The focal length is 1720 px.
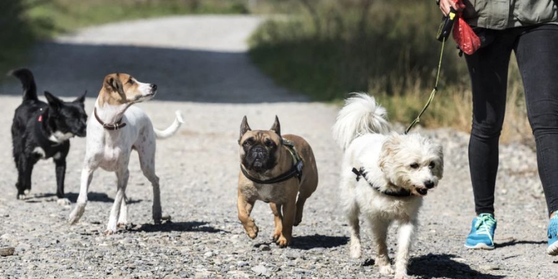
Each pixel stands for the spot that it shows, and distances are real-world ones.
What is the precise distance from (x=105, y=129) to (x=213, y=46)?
42043 mm

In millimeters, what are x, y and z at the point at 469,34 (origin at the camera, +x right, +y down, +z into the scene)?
(1215, -670, 10961)

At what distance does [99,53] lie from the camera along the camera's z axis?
44875mm

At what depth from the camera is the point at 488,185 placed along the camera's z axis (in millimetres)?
11836

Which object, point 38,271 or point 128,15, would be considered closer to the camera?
point 38,271

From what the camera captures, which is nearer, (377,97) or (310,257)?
(310,257)

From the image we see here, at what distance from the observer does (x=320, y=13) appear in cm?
4484

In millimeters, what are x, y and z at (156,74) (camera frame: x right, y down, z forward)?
(-2665, -1410, 37437)

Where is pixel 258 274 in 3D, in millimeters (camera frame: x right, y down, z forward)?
(-117, 781, 9961)

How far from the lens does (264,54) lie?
145 ft

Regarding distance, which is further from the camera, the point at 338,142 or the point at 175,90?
the point at 175,90

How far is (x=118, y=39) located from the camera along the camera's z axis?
2105 inches

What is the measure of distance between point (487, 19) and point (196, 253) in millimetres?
2373

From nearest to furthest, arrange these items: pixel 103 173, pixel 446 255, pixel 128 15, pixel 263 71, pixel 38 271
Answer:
pixel 38 271 → pixel 446 255 → pixel 103 173 → pixel 263 71 → pixel 128 15

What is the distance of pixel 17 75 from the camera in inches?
620

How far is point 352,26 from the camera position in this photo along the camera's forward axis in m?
33.4

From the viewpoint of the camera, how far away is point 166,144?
21141 mm

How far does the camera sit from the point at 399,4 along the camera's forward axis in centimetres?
3831

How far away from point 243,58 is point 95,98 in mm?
16526

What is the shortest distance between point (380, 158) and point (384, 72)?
1807 cm

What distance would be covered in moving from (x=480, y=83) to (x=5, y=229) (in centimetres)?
340

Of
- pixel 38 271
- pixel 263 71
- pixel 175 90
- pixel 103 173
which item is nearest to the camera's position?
pixel 38 271

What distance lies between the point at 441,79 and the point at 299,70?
10.5 meters
